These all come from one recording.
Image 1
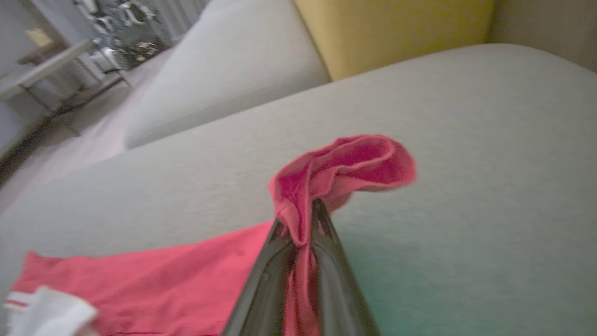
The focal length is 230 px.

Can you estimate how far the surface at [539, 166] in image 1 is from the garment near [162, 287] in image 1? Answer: 32.7 centimeters
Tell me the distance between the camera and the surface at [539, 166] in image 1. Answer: 18.3 centimeters
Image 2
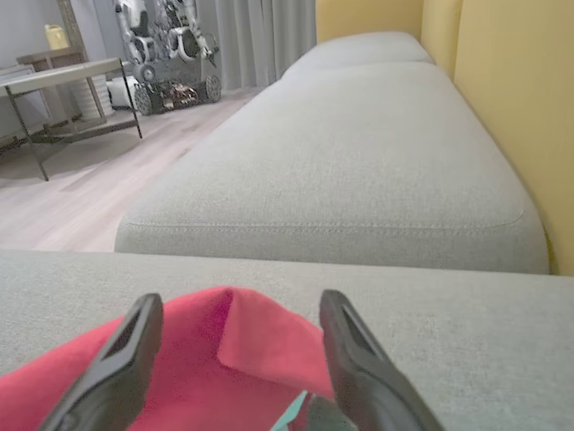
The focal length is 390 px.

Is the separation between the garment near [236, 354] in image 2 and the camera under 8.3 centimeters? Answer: no
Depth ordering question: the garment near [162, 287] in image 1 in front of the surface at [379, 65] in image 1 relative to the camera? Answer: yes
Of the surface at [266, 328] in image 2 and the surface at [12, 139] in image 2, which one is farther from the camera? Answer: the surface at [12, 139] in image 2
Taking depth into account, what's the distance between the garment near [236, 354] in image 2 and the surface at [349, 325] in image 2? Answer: 4.1 centimeters
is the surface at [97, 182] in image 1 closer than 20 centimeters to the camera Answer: no
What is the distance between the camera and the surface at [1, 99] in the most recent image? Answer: 229.9 centimeters
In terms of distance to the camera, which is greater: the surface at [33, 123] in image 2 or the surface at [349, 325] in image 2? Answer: the surface at [33, 123] in image 2
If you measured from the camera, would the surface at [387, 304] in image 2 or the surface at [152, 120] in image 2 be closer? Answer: the surface at [387, 304] in image 2
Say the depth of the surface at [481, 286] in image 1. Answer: 13.9 centimeters
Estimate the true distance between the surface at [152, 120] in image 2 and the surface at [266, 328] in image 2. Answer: 308.3 centimeters
